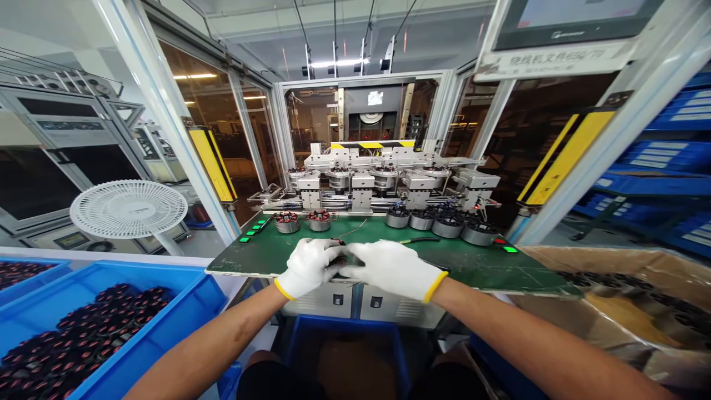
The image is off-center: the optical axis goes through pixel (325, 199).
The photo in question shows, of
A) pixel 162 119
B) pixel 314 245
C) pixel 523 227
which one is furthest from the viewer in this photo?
pixel 523 227

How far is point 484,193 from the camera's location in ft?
1.53

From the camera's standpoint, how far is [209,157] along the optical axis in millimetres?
436

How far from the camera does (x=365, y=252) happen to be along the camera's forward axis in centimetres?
26.2

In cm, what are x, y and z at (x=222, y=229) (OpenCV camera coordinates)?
(-34.9, 13.6, 58.8)

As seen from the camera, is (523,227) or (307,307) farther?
(307,307)

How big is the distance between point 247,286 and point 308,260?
43.9 centimetres

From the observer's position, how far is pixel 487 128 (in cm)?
66.9

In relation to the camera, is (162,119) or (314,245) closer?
(314,245)

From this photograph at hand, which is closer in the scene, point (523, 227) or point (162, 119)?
point (162, 119)

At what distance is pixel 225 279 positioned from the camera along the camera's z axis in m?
0.56

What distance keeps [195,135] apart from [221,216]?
314 millimetres

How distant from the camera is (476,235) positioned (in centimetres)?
41.3

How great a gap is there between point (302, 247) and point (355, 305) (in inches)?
27.91

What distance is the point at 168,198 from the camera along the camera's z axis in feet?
2.18

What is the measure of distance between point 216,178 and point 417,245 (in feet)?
1.90

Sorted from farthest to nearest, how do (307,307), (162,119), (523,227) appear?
1. (307,307)
2. (523,227)
3. (162,119)

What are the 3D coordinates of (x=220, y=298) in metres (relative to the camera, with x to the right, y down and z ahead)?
(-0.285, 0.352, 0.469)

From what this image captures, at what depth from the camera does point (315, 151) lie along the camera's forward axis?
28.06 inches

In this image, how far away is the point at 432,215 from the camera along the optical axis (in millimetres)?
488

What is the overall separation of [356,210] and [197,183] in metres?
0.48

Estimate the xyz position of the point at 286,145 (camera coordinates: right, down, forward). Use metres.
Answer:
(-0.258, -0.468, 1.139)

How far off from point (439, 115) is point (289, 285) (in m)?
1.23
